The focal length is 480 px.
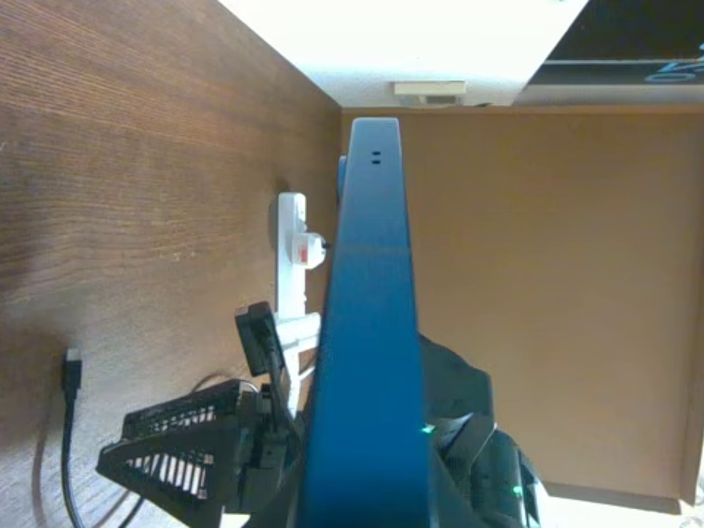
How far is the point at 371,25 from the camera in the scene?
55.6 centimetres

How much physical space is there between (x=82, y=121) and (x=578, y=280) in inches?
36.34

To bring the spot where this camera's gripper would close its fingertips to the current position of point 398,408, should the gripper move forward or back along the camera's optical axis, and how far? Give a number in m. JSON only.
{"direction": "back", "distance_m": 0.017}

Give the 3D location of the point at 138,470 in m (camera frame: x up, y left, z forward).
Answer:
(-0.120, 0.124, 0.283)

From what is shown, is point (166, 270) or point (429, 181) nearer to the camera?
point (166, 270)

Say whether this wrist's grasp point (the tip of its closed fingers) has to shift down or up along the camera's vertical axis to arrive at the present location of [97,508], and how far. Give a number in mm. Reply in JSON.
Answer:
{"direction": "down", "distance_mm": 140}

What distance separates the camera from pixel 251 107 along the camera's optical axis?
585 mm

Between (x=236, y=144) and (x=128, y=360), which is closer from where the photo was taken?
(x=128, y=360)

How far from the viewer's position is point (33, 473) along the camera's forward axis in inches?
11.56

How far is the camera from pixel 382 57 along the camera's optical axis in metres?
0.68

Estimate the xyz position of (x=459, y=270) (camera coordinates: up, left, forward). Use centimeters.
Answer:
(-1.4, -23.6, 102.5)

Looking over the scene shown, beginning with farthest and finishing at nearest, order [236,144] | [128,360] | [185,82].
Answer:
[236,144] → [185,82] → [128,360]

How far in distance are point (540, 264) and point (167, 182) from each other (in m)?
0.79

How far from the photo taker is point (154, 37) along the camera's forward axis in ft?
1.29

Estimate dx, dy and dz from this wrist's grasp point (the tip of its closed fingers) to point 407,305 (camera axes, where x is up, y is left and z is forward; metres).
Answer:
(0.026, -0.006, 0.000)

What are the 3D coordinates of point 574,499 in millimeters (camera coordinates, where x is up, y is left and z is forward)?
(-517, -488, 1009)

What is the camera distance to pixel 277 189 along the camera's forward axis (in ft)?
2.22

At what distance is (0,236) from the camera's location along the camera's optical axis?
0.27 metres

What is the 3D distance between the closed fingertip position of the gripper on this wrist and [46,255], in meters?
0.28

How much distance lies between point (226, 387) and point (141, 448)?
0.247 ft

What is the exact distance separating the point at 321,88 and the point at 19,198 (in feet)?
2.22

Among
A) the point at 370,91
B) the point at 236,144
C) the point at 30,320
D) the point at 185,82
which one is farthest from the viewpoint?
the point at 370,91

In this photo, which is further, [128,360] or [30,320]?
[128,360]

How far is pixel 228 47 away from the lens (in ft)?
1.69

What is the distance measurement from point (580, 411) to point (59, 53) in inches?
41.75

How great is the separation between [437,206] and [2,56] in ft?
2.78

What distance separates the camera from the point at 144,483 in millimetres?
280
